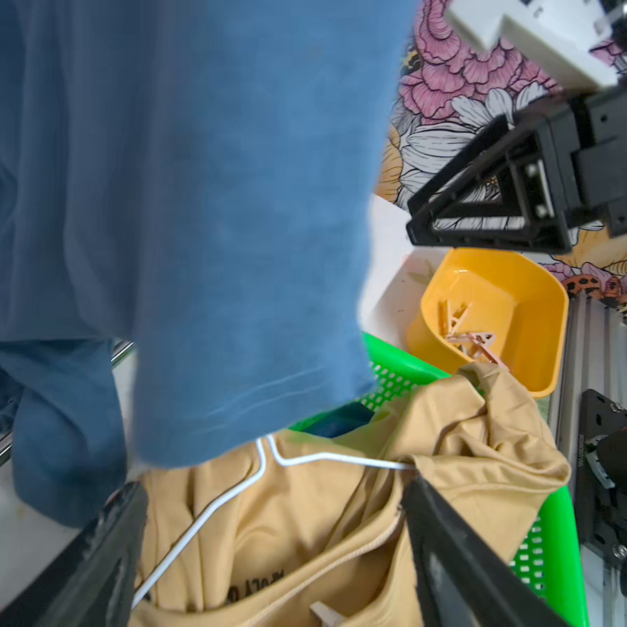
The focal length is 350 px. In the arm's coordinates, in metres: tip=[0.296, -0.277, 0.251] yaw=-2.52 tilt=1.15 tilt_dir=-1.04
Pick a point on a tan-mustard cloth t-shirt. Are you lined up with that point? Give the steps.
Tan-mustard cloth t-shirt: pixel (306, 541)
Spot straight below the gripper: (235, 555)
Error right in the picture ≈ 0.046 m
Error up in the picture ≈ 0.009 m
Picture right, in the arm's axes = (cos(yaw), sin(yaw)) = (cos(-2.52), sin(-2.52)) = (-0.813, -0.582)
Picture up, in the arm's axes = (-sin(yaw), cos(yaw)) = (0.582, -0.813)
Move = error right * picture right + error up * picture up = 0.046 * (-0.813, -0.582) + 0.009 * (0.582, -0.813) = (-0.032, -0.034) m
Goal = tip + move = (0.296, -0.277) + (-0.032, -0.034) = (0.264, -0.311) m
Length of the move = sqrt((-0.032)^2 + (-0.034)^2) = 0.047 m
Lined up (within 0.02 m)? 0.047 >= 0.02, so no
